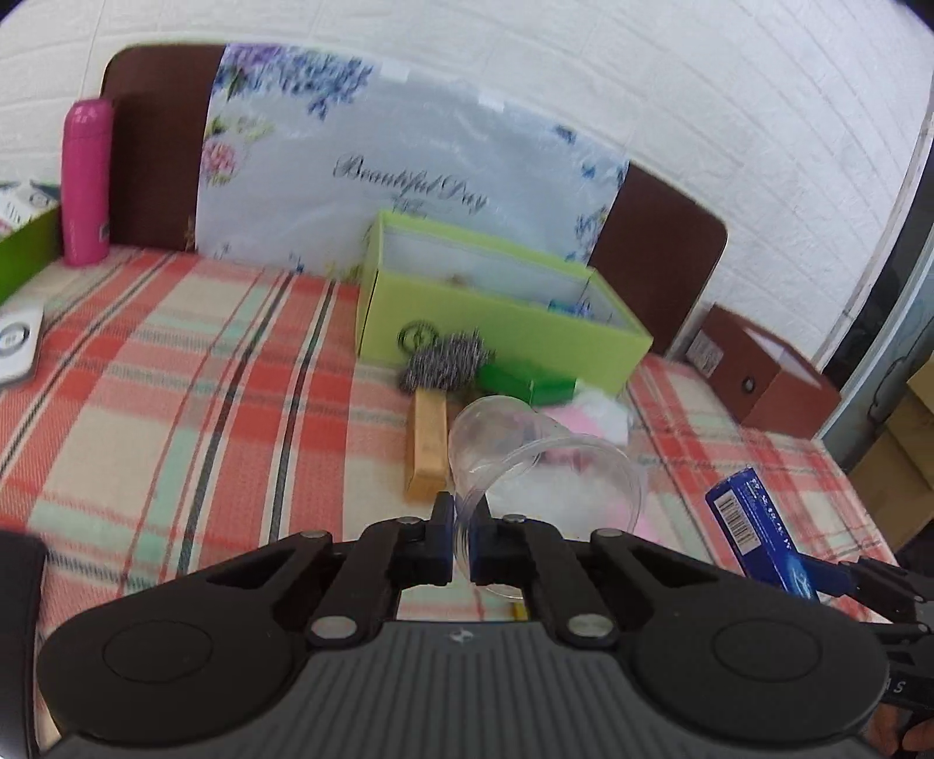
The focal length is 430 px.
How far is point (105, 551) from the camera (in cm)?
16.9
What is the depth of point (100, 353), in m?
0.26
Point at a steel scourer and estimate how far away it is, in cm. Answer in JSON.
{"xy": [446, 362], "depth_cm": 34.4}
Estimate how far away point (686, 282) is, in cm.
56.7
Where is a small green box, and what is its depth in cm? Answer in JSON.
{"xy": [525, 382], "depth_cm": 32.6}
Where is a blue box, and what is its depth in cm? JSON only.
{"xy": [752, 525], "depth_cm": 17.7}
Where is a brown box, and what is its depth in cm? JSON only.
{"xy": [771, 380], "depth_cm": 49.2}
